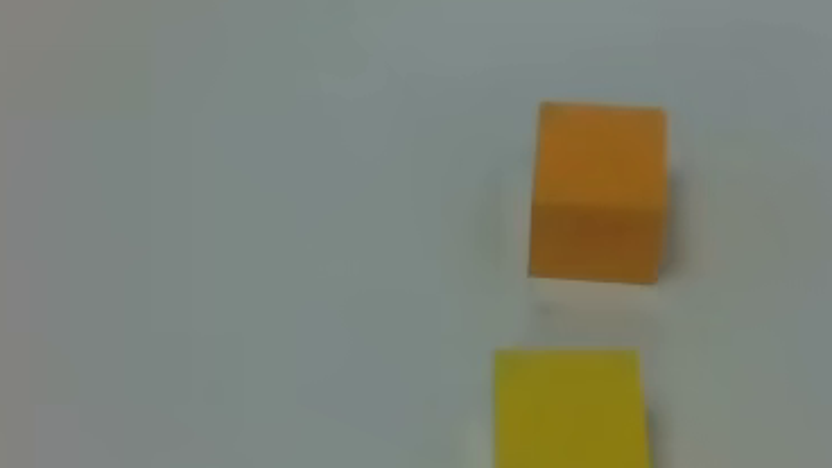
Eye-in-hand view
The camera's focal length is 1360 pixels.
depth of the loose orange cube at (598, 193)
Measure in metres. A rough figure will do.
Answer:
Roughly 0.40 metres
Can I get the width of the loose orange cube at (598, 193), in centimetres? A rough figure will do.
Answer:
Roughly 4 centimetres
